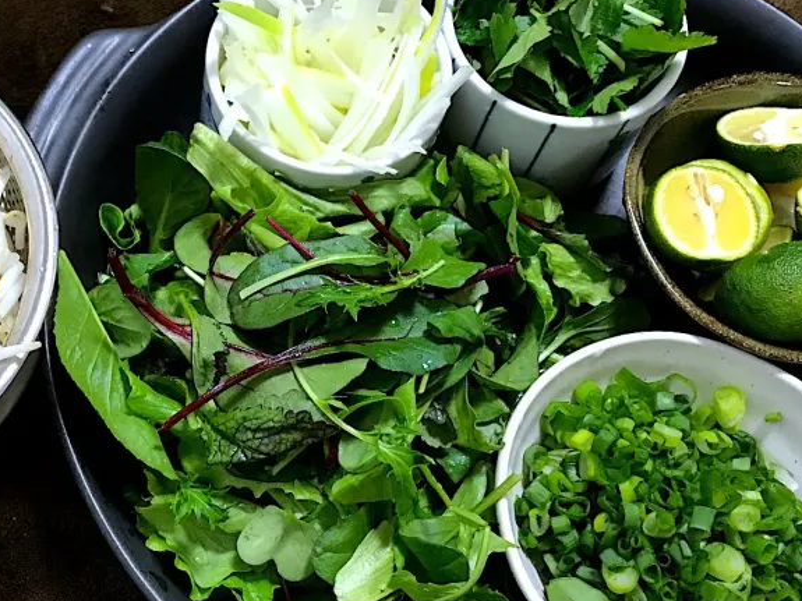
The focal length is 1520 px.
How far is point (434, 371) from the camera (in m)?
0.478
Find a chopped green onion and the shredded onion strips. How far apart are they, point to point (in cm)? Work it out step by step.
Chopped green onion: pixel (678, 530), depth ≈ 47.9 cm
Shredded onion strips: pixel (338, 60), depth ≈ 50.5 cm
Gap in the image plane ≈ 18.6 cm
Depth gap = 50.5 − 47.9 = 2.6 cm
Total distance = √(gap in the image plane² + depth gap²) = √(18.6² + 2.6²) = 18.8 cm
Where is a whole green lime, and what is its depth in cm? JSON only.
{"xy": [780, 293], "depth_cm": 47.2}
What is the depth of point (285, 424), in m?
0.462
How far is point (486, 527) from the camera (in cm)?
47.0
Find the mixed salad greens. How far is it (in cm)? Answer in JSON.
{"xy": [335, 402], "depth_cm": 46.7}
